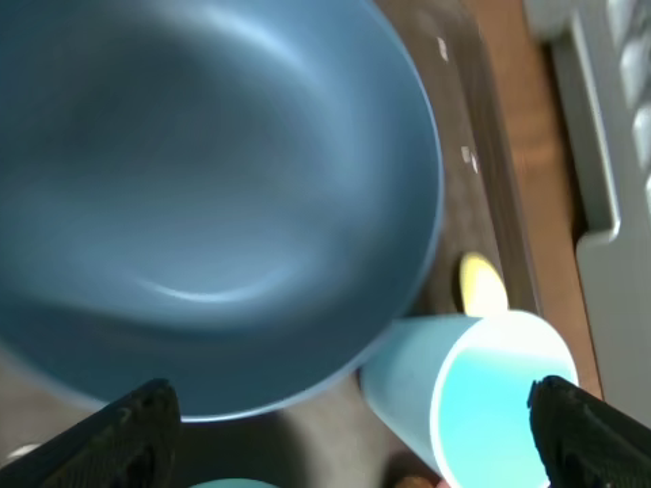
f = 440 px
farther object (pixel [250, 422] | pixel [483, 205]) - Pixel [483, 205].
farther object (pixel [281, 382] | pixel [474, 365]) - Pixel [474, 365].
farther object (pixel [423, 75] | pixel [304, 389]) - Pixel [423, 75].
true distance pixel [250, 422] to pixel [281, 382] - 2 in.
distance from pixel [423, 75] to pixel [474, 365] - 7 in.
